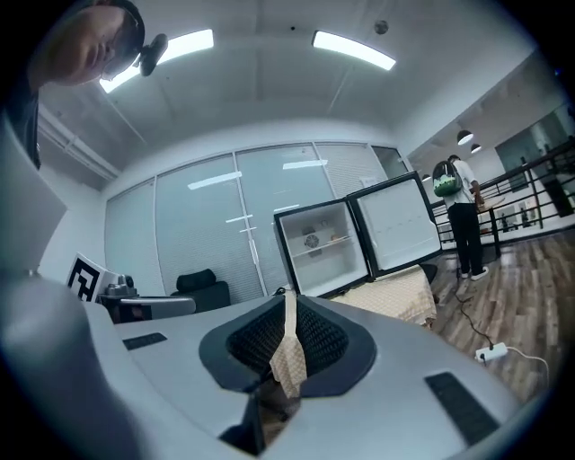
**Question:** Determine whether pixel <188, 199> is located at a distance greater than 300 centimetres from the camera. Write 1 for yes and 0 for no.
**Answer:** 0

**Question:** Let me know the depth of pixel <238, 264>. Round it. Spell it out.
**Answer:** One hundred thirty centimetres

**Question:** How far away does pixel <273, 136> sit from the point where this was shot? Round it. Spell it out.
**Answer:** One hundred sixty-six centimetres

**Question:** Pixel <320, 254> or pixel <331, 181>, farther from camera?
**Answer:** Pixel <331, 181>

